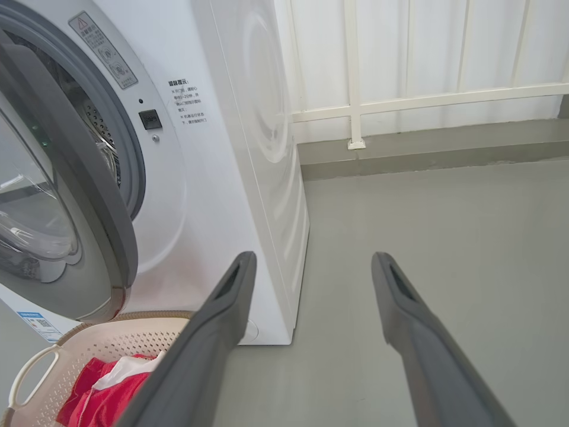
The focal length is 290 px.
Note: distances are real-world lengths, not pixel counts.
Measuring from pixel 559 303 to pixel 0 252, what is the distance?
1033 mm

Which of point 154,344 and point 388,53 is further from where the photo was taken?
point 388,53

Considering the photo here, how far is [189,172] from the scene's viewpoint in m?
0.393

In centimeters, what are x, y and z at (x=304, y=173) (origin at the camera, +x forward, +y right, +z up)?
(121.3, 8.8, 16.6)

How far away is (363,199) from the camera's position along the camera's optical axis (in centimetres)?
104.7

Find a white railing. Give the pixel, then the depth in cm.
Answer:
[459, 95], 111.6 cm

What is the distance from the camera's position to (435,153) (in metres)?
1.130

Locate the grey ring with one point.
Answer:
[121, 154]

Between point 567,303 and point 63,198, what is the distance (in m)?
0.843

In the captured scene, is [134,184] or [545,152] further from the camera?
[545,152]

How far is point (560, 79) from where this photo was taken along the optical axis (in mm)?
1012

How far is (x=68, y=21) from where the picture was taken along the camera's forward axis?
1.092ft

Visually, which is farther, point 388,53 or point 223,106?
point 388,53

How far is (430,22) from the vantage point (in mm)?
1040

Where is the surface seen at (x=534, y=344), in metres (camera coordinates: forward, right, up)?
(0.485, 0.459, -0.240)

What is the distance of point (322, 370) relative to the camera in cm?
53.9

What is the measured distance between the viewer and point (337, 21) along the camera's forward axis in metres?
1.073

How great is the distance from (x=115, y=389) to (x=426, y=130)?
1431 mm

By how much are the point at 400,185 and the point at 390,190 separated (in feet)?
0.181
